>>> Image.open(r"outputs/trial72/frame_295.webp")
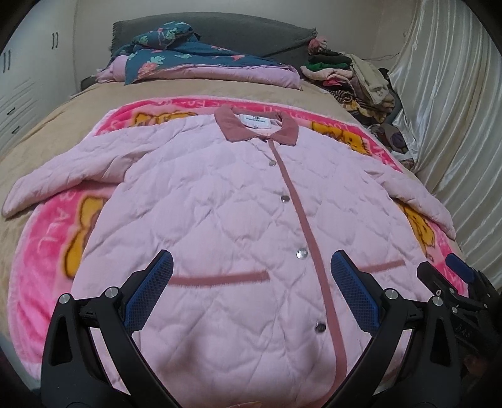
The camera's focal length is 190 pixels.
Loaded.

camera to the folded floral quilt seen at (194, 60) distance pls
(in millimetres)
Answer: Looks like 978 millimetres.
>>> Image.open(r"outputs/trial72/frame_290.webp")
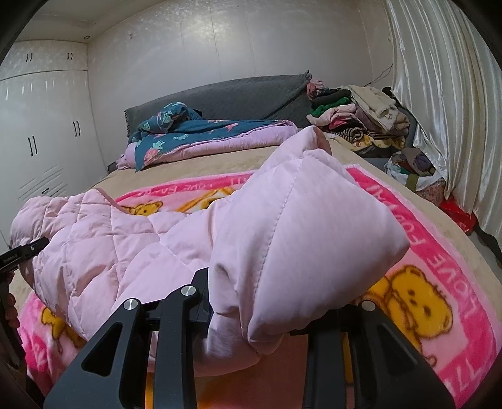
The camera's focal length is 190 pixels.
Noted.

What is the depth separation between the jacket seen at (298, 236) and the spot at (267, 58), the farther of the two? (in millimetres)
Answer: Just about 1610 millimetres.
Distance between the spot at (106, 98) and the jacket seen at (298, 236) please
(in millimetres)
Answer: Around 2991 millimetres.
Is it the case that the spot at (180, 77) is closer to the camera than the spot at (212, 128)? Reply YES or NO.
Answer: NO
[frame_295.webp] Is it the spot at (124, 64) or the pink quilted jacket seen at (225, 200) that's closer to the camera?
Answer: the pink quilted jacket seen at (225, 200)
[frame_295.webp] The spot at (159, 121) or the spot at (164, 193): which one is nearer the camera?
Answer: The spot at (164, 193) sits closer.
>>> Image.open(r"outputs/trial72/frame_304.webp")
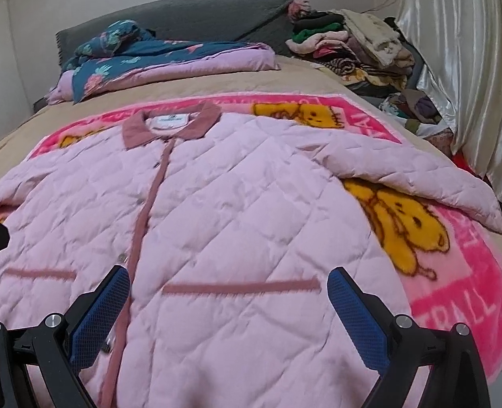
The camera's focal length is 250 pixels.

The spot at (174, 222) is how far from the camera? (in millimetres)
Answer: Its depth is about 265 millimetres.
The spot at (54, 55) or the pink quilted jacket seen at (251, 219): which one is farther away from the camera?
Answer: I think the spot at (54, 55).
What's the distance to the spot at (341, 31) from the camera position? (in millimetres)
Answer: The spot at (341, 31) sits about 1293 millimetres away.
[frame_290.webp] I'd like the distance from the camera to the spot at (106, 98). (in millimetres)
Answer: 1755 millimetres.
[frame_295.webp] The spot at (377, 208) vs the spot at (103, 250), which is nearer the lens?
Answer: The spot at (103, 250), by the look of it.
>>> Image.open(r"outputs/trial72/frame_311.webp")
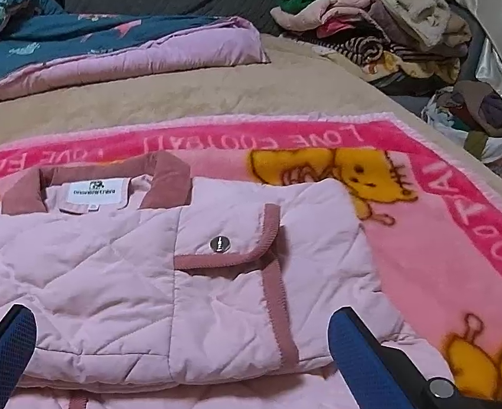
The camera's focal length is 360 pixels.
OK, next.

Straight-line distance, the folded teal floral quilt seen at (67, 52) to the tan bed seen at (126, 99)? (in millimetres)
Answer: Roughly 395 millimetres in a straight line.
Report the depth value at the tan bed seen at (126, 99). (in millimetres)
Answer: The camera is 852 millimetres from the tan bed seen at (126, 99).
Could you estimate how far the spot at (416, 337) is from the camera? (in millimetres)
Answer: It's 252 millimetres away.
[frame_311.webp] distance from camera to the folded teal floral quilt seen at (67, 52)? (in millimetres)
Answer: The camera is 1003 millimetres from the folded teal floral quilt seen at (67, 52).
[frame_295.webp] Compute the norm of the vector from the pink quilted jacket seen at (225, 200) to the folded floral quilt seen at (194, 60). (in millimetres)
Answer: 1188 millimetres or so.
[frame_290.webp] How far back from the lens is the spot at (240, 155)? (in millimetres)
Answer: Looks like 1077 millimetres.
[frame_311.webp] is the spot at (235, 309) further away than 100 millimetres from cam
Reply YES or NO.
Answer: YES
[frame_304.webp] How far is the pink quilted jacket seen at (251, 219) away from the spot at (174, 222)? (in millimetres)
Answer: ~85 millimetres
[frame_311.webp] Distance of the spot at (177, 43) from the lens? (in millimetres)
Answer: Roughly 1086 millimetres.
